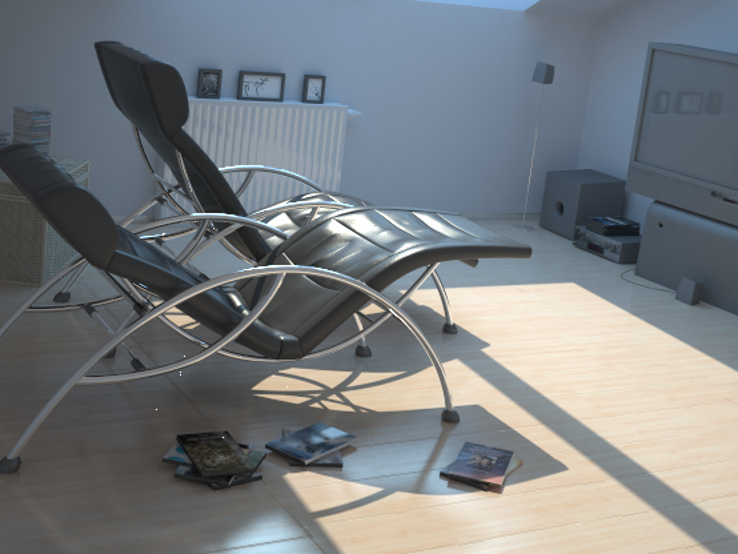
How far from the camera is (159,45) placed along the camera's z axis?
704 centimetres

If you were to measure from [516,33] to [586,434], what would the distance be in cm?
413

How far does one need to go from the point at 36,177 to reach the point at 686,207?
4345mm

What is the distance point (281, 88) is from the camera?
742 cm

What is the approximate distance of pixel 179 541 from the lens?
3.63m

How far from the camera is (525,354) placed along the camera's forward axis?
567 centimetres

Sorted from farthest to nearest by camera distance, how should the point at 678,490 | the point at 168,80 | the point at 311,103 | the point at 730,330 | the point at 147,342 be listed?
1. the point at 311,103
2. the point at 730,330
3. the point at 147,342
4. the point at 168,80
5. the point at 678,490

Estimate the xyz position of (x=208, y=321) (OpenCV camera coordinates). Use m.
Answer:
(-0.57, 0.16, 4.24)

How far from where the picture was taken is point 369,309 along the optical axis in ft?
20.0

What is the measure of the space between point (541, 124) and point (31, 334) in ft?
14.7

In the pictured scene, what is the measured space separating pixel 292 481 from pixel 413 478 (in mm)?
436

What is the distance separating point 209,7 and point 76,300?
7.42 feet

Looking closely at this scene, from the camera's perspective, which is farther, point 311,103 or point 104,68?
point 311,103

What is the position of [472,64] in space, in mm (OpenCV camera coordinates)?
(714, -1470, 8087)

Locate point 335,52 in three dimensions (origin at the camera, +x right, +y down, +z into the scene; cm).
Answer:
(-22, -145, 758)

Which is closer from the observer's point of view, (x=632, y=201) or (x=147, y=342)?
(x=147, y=342)

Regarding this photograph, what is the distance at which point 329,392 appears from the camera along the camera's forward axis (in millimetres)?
4932

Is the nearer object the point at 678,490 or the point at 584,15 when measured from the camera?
the point at 678,490

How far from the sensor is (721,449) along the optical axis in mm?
4781

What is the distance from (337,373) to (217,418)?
0.76 m

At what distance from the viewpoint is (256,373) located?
5.05m

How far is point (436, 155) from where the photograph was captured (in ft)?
26.8

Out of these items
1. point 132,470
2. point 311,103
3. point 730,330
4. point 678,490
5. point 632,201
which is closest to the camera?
point 132,470
